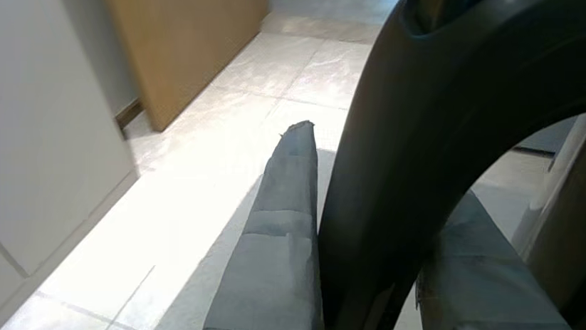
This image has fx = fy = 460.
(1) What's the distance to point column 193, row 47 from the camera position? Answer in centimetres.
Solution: about 215.6 centimetres
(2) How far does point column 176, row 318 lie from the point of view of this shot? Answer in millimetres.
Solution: about 468 millimetres
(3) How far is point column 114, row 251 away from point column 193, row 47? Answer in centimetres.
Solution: about 101.1 centimetres
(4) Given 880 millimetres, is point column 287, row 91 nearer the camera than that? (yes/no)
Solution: no
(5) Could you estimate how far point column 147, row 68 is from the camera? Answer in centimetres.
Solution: about 191.3 centimetres
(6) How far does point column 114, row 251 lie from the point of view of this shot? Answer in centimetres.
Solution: about 160.6 centimetres
